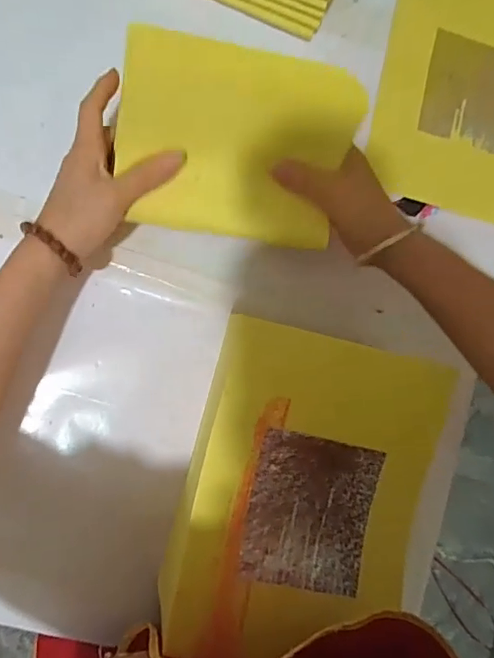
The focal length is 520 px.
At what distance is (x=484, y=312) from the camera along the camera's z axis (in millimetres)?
352

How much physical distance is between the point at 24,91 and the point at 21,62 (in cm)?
2.5

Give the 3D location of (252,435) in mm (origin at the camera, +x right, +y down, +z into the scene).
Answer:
(3, 74, 359)

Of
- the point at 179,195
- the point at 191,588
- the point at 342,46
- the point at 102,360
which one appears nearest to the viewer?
the point at 191,588

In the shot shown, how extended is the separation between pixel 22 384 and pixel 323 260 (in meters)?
0.288

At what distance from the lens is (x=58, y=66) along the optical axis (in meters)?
0.449

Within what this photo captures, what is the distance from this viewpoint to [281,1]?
45.1 cm

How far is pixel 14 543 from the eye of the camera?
41.5 centimetres

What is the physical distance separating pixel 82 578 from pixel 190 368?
0.201 meters

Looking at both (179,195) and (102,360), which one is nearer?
(179,195)

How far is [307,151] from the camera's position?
374mm

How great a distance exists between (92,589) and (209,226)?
319mm

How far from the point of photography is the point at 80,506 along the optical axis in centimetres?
44.4

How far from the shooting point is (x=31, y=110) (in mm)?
440

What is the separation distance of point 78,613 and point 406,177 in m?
0.485

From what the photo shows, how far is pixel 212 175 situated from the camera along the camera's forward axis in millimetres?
372

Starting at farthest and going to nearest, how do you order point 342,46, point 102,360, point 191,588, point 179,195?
point 342,46
point 102,360
point 179,195
point 191,588

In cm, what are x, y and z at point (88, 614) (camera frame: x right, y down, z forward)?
(-13.4, 24.0, 42.3)

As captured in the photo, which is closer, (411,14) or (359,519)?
(359,519)

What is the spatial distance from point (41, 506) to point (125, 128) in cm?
31.4

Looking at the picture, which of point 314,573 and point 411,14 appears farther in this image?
point 411,14

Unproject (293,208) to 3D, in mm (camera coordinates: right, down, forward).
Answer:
(33, -89, 388)

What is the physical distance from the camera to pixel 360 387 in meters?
0.386
